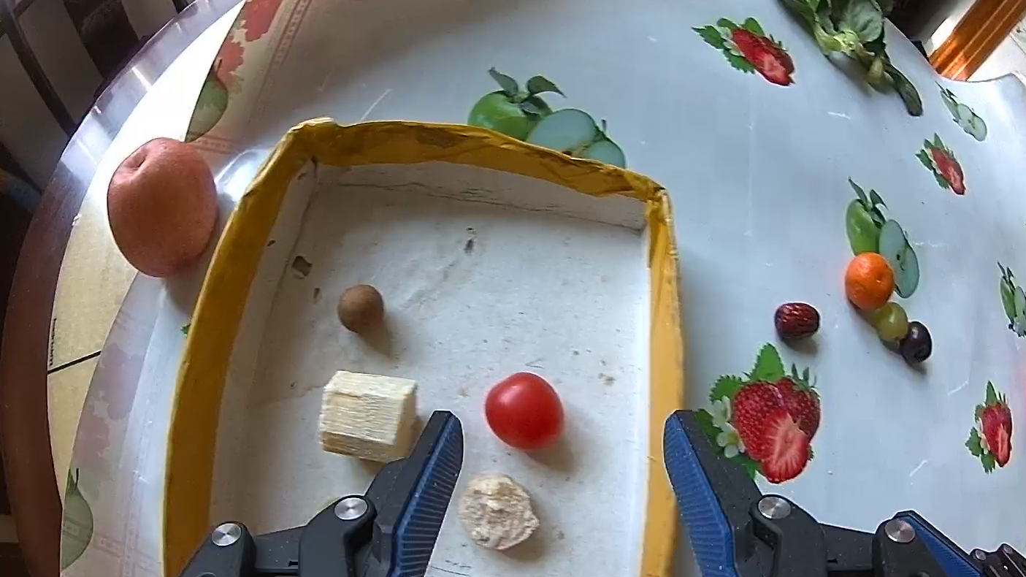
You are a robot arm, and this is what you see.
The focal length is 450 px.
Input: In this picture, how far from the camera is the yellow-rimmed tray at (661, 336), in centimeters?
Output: I'd estimate 18.8 centimeters.
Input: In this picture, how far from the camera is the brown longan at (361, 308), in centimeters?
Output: I'd estimate 17.4 centimeters.
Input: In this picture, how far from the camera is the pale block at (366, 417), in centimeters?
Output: I'd estimate 14.9 centimeters.
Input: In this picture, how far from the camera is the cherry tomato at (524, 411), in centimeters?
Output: I'd estimate 16.7 centimeters.
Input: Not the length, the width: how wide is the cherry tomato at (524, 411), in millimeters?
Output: 29 millimeters or so.
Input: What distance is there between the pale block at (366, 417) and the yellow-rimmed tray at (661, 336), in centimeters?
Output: I'd say 12.3 centimeters.
